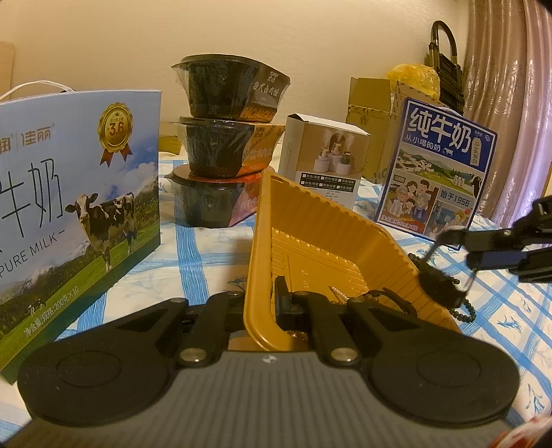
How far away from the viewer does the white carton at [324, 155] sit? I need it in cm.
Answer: 43.5
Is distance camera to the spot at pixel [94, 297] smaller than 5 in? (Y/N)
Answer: N
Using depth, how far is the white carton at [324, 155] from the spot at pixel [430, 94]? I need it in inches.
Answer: 47.5
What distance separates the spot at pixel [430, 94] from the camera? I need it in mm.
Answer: 1109
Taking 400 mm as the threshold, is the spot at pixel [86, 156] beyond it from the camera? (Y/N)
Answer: N
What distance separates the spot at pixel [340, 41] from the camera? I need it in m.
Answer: 1.078
